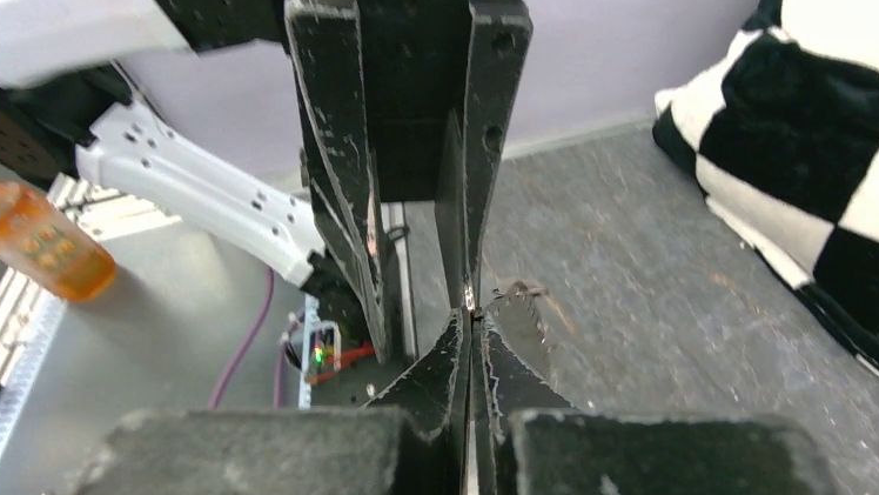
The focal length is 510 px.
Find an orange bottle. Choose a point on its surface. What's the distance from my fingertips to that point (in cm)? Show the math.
Where the fingertips would meet: pixel (472, 318), depth ≈ 15.0 cm
Orange bottle: pixel (32, 236), depth ≈ 58.2 cm
Forward = object depth − fingertip depth = 58.2 − 15.0 = 43.2 cm
Right of the fingertips ≈ -51.4 cm
Down from the fingertips ≈ -4.5 cm
Distance = √(forward² + right² + down²) = √(43.2² + (-51.4)² + (-4.5)²) = 67.3 cm
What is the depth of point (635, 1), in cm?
64.9
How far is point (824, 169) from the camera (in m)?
0.453
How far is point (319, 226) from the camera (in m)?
0.222
